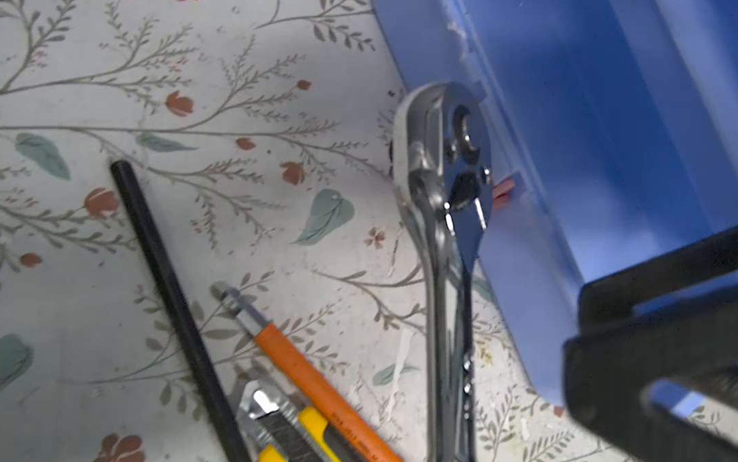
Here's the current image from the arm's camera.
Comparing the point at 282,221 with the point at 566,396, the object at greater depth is the point at 282,221.
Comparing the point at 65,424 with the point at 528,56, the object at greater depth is the point at 528,56.
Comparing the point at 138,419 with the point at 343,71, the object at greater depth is the point at 343,71.
